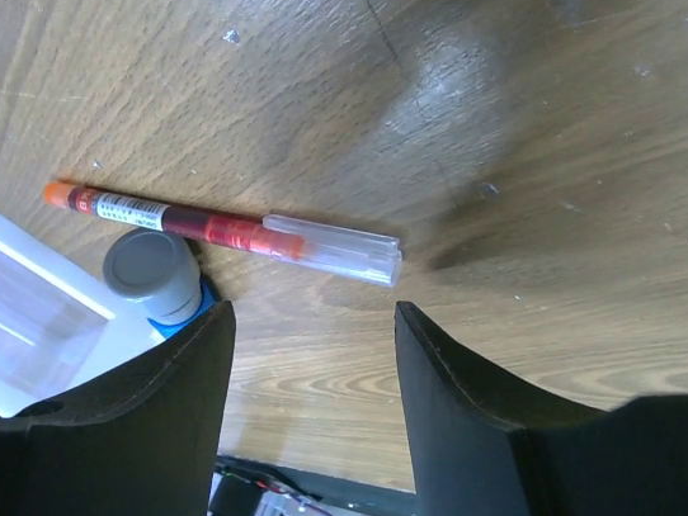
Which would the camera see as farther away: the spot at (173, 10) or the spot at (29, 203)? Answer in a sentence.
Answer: The spot at (29, 203) is deeper.
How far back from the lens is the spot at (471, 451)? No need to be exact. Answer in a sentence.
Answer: It's roughly 7 cm from the lens.
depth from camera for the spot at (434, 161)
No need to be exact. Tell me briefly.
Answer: Roughly 12 cm.
